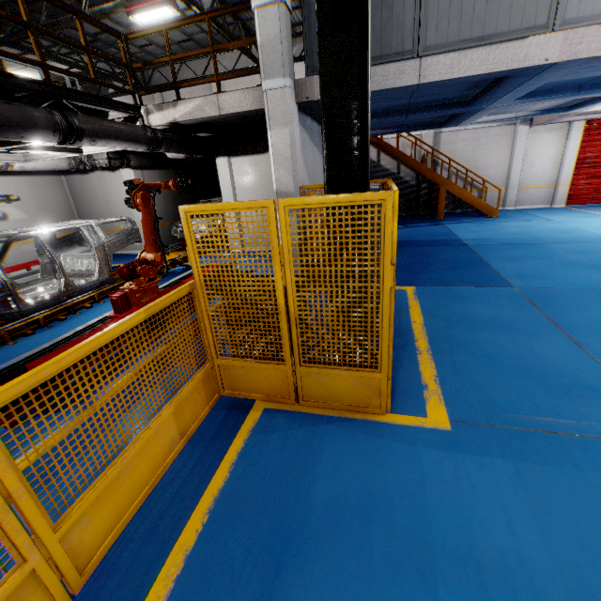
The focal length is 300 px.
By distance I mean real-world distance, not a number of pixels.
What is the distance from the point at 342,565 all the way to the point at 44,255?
9253 millimetres

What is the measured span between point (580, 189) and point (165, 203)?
65.0 feet

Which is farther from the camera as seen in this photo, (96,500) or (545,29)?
(545,29)

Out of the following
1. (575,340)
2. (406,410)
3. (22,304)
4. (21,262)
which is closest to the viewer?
(406,410)

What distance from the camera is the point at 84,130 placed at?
16.4ft

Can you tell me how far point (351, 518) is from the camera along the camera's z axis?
2.27m

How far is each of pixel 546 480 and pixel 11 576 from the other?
11.9 ft

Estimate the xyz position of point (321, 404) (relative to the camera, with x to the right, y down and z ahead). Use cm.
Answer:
(24, 116, 336)

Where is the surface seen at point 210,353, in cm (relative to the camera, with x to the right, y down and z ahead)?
(-103, 61, 346)

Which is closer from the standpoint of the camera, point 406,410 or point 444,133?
point 406,410

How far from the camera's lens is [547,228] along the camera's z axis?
10.8 meters

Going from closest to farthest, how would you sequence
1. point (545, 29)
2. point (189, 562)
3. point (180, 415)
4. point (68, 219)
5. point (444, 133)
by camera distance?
point (189, 562)
point (180, 415)
point (545, 29)
point (68, 219)
point (444, 133)

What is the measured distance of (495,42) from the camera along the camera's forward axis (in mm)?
4980

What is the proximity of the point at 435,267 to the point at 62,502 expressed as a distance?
800 cm

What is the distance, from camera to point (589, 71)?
629 centimetres

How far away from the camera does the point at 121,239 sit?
7730mm

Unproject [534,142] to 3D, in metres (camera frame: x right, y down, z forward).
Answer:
(11.32, -7.65, 14.52)

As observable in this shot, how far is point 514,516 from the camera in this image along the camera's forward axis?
2188 millimetres

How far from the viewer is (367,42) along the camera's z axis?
102 inches

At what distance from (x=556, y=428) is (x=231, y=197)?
10.5 m

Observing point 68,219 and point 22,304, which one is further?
point 68,219

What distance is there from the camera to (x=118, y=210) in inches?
483

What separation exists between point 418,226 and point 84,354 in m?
13.6
